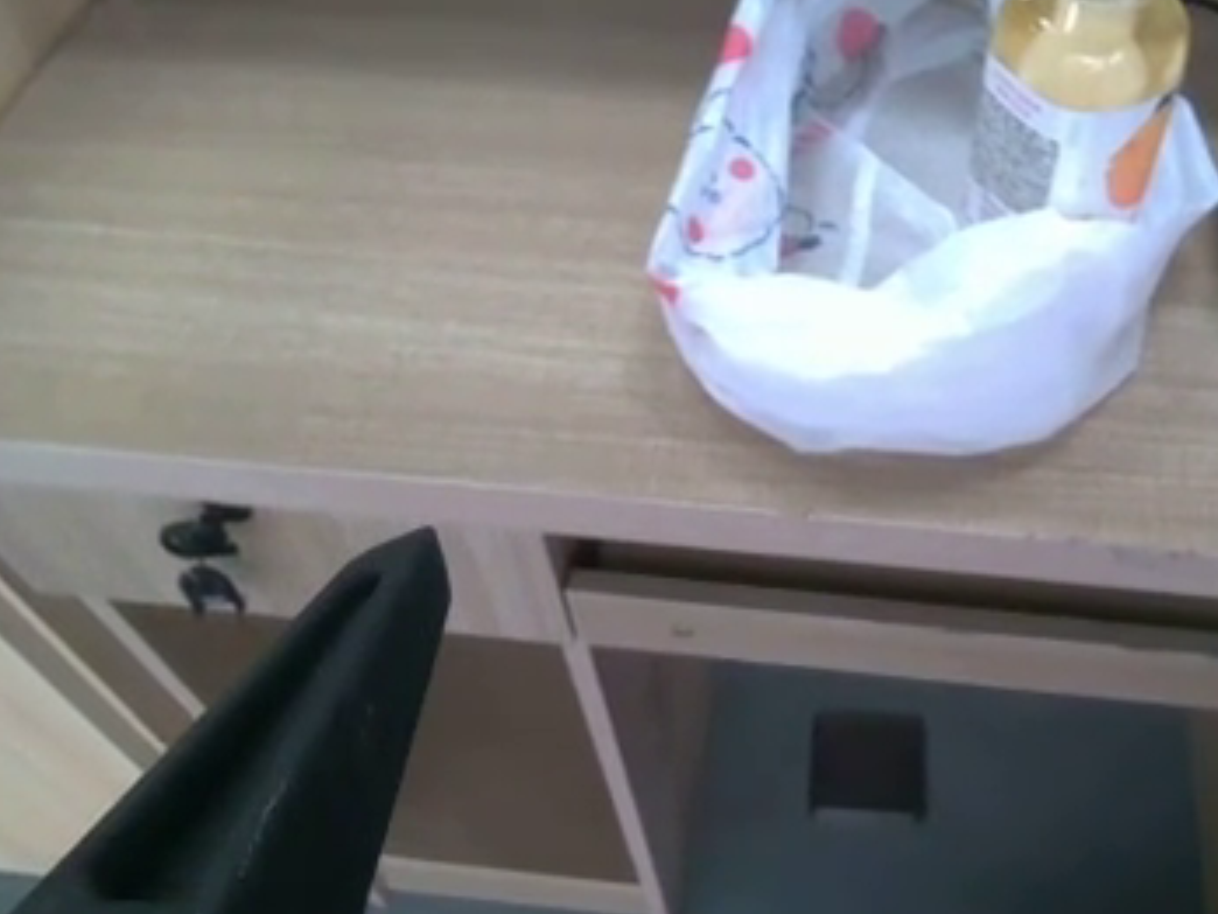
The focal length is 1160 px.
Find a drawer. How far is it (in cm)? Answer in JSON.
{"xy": [75, 537], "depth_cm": 54.2}
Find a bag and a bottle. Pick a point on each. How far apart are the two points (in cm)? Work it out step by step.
Bag: at (887, 327), depth: about 41.8 cm
Bottle: at (1097, 33), depth: about 38.2 cm
Offset in the image plane: about 11.2 cm
Depth offset = 41.8 - 38.2 = 3.6 cm
Distance = sqrt(offset in the image plane^2 + depth offset^2) = sqrt(11.2^2 + 3.6^2) = 11.8 cm
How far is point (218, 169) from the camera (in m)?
0.561
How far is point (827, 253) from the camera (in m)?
0.527
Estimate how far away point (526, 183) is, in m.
0.557
